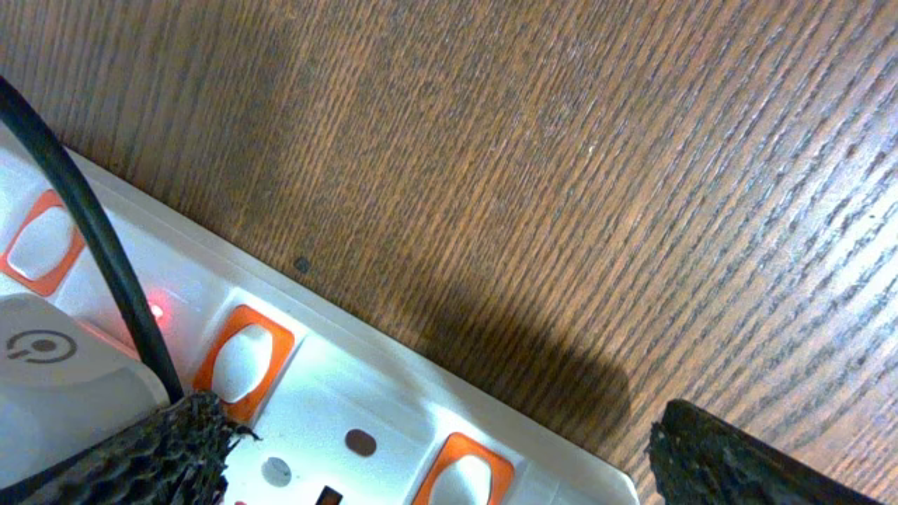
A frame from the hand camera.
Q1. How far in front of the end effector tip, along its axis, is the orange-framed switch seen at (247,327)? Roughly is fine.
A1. 1 centimeter

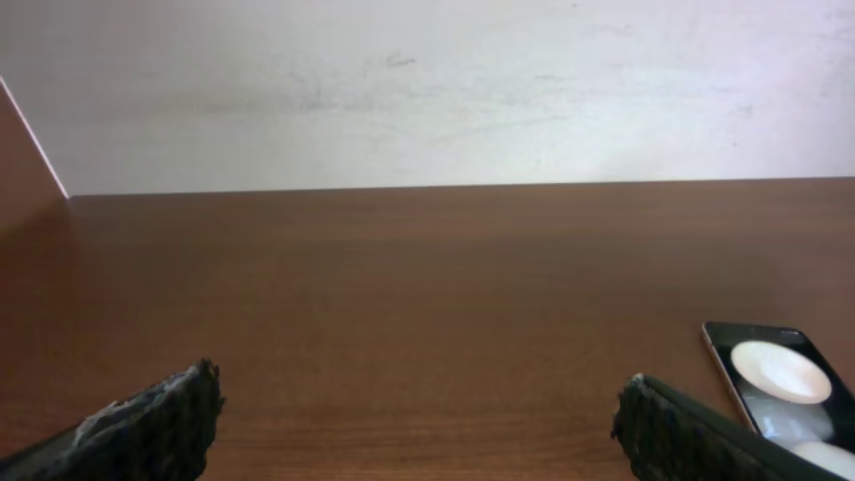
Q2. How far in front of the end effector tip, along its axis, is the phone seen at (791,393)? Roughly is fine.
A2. 14 centimeters

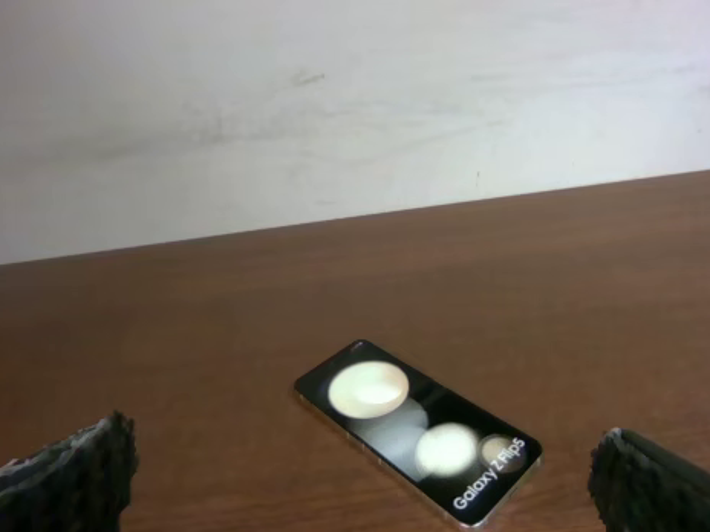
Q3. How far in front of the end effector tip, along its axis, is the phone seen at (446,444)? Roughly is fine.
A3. 15 centimeters

